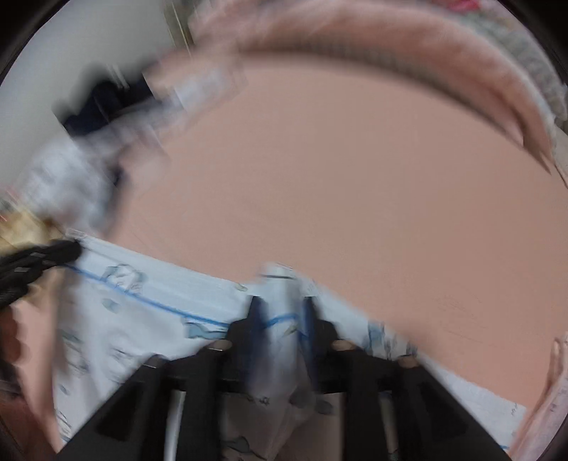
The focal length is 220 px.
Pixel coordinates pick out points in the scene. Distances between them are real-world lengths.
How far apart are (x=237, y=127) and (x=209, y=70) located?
24.1 centimetres

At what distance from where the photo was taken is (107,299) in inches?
5.12

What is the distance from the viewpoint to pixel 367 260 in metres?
0.128

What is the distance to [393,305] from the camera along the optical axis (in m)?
0.114

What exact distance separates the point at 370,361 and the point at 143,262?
0.528ft

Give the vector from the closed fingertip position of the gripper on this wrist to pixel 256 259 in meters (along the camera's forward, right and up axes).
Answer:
(0.007, -0.018, 0.029)

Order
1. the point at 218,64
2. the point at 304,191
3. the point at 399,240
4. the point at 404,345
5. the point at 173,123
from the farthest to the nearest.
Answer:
the point at 218,64, the point at 173,123, the point at 304,191, the point at 399,240, the point at 404,345

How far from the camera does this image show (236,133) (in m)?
0.204

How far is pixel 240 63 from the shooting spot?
34.9 cm

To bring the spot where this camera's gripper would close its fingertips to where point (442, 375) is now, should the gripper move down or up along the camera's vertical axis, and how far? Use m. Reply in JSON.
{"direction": "down", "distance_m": 0.039}

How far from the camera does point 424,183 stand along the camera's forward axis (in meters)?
0.151

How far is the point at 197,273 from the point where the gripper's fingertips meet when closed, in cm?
6.2

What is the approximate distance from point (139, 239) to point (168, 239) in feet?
0.110

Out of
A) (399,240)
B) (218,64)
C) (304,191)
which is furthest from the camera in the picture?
(218,64)

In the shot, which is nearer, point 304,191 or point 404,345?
point 404,345

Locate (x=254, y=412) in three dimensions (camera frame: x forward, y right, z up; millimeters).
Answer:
(93, -16, -88)

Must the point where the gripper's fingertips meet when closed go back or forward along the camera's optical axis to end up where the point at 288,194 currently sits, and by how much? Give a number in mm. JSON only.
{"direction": "forward", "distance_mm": 28}

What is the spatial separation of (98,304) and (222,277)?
0.382ft

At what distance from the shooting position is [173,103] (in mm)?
262

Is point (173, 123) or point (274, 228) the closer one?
point (274, 228)

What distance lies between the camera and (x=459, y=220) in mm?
132

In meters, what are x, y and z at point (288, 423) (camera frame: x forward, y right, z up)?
(0.090, 0.002, -0.094)

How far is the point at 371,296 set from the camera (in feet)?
0.387

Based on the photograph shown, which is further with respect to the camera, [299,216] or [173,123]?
[173,123]

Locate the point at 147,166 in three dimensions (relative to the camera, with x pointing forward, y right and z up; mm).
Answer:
(204, -155, 93)

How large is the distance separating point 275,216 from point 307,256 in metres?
0.037

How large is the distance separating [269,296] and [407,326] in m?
0.083
